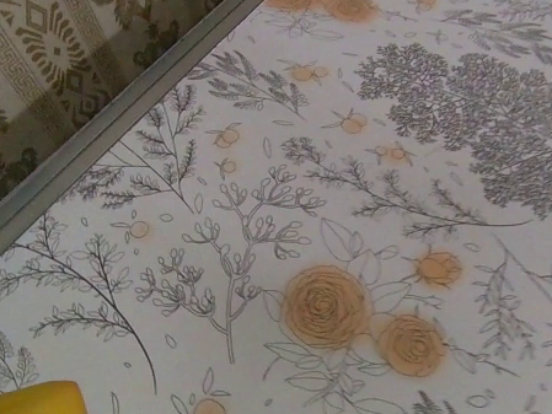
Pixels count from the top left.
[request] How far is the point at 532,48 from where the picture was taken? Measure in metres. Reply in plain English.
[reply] In camera coordinates, the point at 532,48 has a depth of 0.289 metres.
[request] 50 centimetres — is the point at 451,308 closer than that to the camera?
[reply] yes
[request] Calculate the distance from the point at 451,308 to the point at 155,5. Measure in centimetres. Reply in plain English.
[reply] Measured in 3D, the distance from the point at 451,308 to the point at 155,5 is 28.3 centimetres.
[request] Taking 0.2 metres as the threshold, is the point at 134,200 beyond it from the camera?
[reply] yes
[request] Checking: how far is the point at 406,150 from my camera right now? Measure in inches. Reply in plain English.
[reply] The point at 406,150 has a depth from the camera of 10.0 inches.
